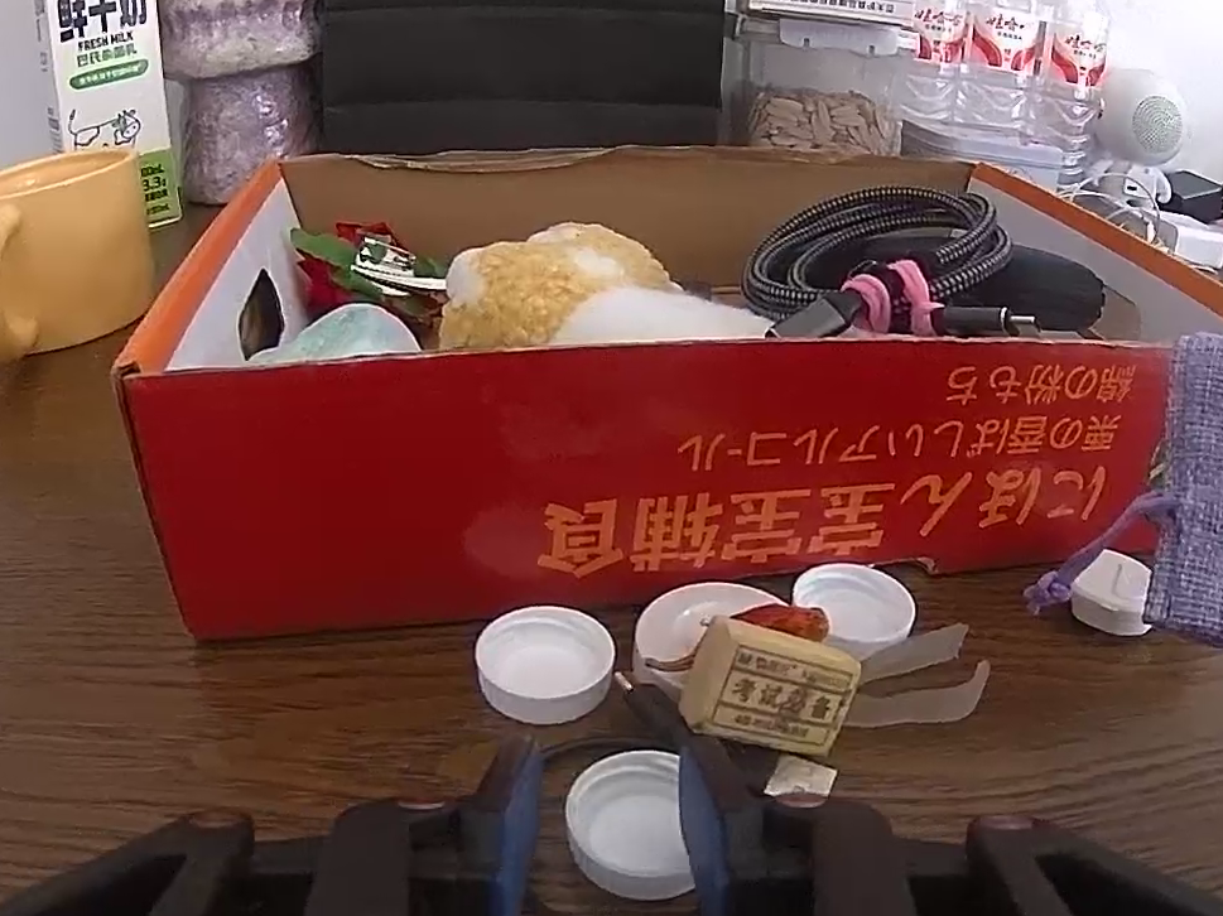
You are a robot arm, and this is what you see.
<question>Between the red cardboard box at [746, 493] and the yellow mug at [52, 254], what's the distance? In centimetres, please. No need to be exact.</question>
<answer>~32 centimetres</answer>
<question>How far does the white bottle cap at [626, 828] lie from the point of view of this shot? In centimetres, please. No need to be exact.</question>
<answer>~16 centimetres</answer>
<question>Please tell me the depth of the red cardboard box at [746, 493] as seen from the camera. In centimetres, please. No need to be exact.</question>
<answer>~21 centimetres</answer>
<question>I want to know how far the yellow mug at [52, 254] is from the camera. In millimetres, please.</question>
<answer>~345 millimetres</answer>
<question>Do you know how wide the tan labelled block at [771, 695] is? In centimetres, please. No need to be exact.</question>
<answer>~2 centimetres</answer>
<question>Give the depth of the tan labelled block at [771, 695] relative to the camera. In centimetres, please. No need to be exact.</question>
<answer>~18 centimetres</answer>
